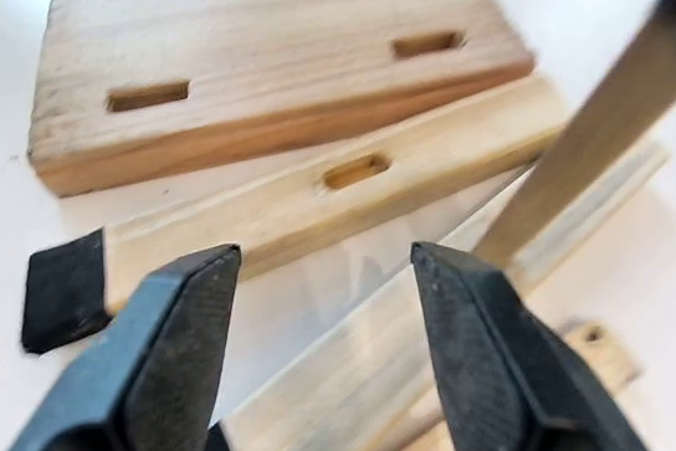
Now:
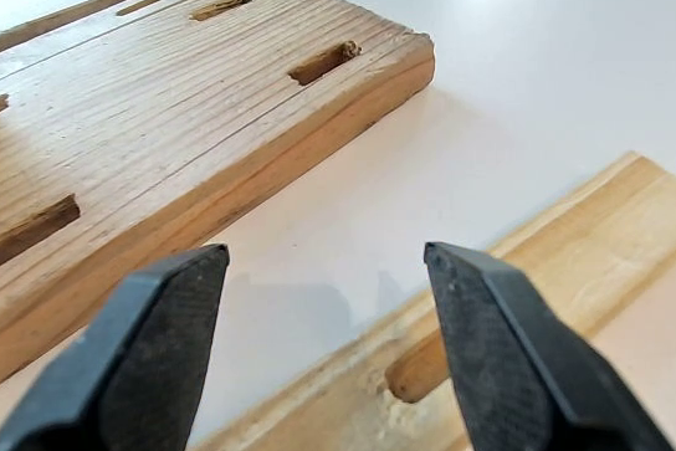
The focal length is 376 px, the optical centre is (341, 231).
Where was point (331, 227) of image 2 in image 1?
hidden
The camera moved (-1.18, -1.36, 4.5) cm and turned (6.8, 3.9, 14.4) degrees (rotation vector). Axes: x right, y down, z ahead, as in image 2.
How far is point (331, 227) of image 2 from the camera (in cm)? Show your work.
In image 1: hidden, so can't triangulate
Estimated depth ≈ 14.7 cm
